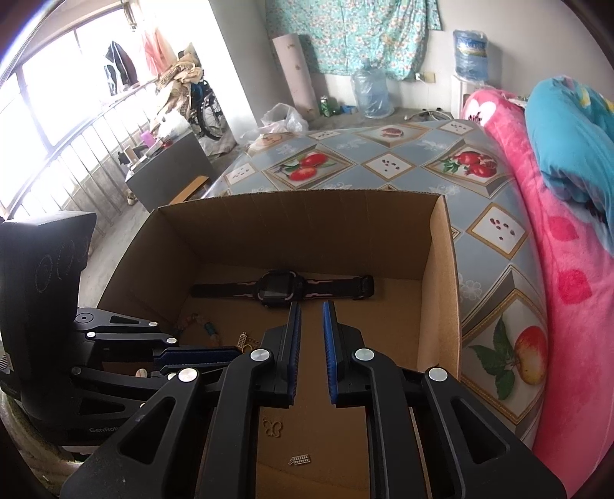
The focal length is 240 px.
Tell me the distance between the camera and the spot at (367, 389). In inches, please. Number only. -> 2.6
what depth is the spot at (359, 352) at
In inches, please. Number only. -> 3.2
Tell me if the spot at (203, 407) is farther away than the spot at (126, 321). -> No
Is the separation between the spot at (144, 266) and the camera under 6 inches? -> No
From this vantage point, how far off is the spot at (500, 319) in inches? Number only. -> 6.5
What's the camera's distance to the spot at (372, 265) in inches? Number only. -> 8.4
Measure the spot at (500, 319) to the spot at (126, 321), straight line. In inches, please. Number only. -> 12.0
